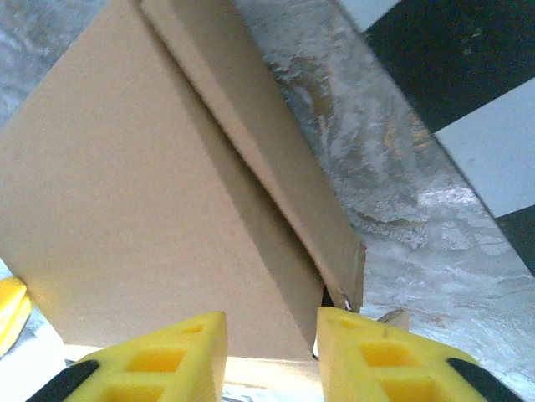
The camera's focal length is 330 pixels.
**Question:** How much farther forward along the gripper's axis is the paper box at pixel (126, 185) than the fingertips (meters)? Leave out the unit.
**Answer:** 0.070

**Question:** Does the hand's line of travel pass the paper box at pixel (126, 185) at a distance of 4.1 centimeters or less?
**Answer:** no

